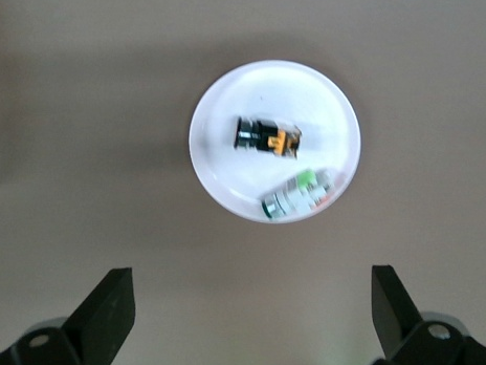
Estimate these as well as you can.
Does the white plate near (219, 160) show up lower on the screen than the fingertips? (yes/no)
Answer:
no
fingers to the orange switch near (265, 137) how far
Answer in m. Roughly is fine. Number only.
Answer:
0.26
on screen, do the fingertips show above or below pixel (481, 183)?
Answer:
below
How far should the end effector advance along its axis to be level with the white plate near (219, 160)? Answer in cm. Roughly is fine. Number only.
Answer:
30
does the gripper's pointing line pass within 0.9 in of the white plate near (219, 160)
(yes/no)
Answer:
no
